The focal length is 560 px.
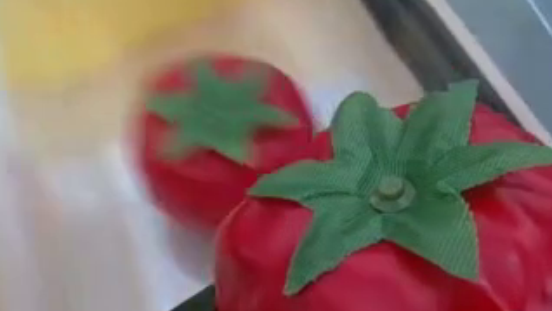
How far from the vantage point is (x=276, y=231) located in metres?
0.085

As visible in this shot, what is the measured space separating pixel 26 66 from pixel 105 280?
0.333 feet

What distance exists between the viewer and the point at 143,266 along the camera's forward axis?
0.226 metres

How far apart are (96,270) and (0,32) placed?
100 mm

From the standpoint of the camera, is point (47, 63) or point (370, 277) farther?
point (47, 63)

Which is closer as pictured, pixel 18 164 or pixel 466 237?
pixel 466 237

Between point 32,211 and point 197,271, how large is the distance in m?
0.071

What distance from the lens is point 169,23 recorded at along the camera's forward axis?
11.30 inches

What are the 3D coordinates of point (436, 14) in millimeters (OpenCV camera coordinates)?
(81, -70, 280)

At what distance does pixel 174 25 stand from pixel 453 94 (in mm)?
218

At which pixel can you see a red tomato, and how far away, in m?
[410,304], 0.070 m

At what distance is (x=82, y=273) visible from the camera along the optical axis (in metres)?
0.224

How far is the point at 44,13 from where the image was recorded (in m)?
0.240

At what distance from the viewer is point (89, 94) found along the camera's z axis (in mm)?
267

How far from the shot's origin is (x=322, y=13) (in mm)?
300

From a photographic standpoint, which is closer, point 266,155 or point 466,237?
point 466,237

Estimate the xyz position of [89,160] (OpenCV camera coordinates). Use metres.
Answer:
(-0.078, 0.003, 0.250)

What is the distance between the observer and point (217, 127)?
184 millimetres
